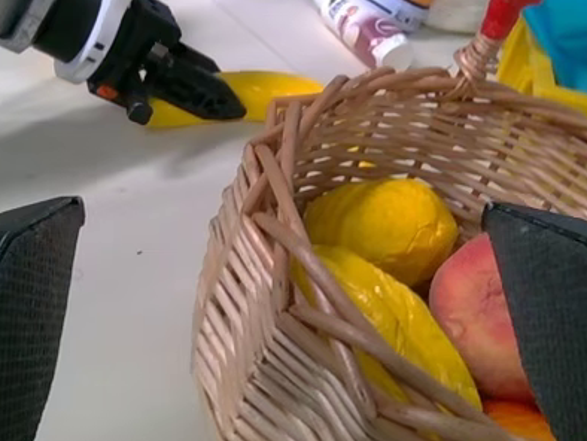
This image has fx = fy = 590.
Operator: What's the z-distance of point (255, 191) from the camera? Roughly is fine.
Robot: 19 cm.
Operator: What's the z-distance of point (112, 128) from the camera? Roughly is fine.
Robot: 36 cm.
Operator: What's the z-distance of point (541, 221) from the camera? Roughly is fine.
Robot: 9 cm.
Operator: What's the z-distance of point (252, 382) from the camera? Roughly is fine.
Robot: 18 cm.
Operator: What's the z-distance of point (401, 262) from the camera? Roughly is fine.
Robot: 27 cm.
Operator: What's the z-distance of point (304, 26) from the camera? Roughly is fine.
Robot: 55 cm.
